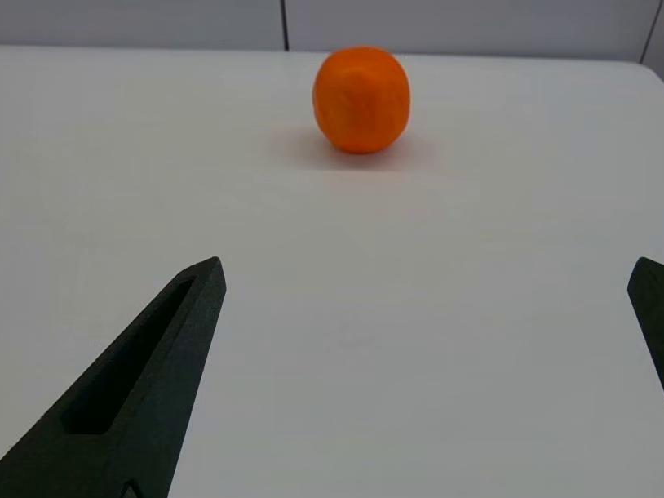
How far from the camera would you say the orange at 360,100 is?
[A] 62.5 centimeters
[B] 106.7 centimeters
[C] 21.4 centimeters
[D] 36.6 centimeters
[D] 36.6 centimeters
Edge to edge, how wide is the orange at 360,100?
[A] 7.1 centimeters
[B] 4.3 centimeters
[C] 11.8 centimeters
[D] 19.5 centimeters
[A] 7.1 centimeters
